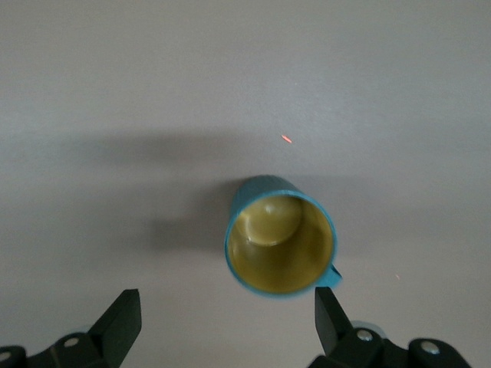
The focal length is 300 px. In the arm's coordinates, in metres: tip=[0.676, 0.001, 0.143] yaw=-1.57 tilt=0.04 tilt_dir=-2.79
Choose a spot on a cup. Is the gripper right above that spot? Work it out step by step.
Cup: pixel (280, 244)
Where the gripper would land: (231, 251)
Offset right in the image ≈ 0.048 m
Offset up in the image ≈ -0.024 m (as if seen from straight overhead; perspective puts the point's pixel above the landing spot)
Image right, in the arm's axes = (cos(yaw), sin(yaw)) = (cos(-1.57), sin(-1.57)) = (0.001, -1.000)
Image up, in the arm's axes = (-sin(yaw), cos(yaw)) = (1.000, 0.001)
Move = offset right * image right + offset up * image up = 0.048 * (0.001, -1.000) + (-0.024) * (1.000, 0.001) = (-0.024, -0.048) m
New position = tip + move = (0.676, 0.001) + (-0.024, -0.048) = (0.652, -0.047) m
Distance to move = sqrt((-0.024)^2 + (-0.048)^2) = 0.054 m
Lined up (within 0.02 m)? 0.054 >= 0.02, so no
